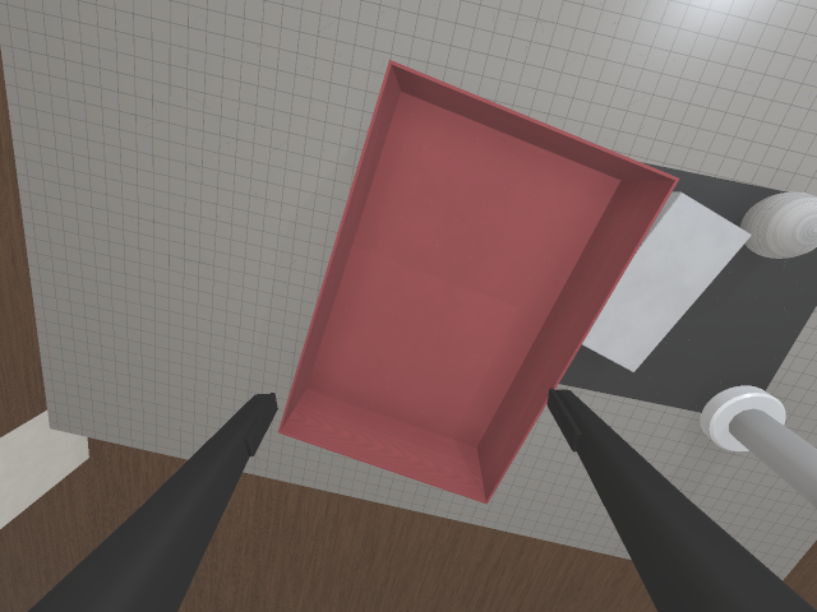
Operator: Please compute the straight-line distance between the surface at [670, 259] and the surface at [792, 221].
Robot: 4.1 in
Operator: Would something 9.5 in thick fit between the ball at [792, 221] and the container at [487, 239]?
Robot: no
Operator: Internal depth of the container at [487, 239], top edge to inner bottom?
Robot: 3.7 in
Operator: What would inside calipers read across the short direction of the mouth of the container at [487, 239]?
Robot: 10.1 in
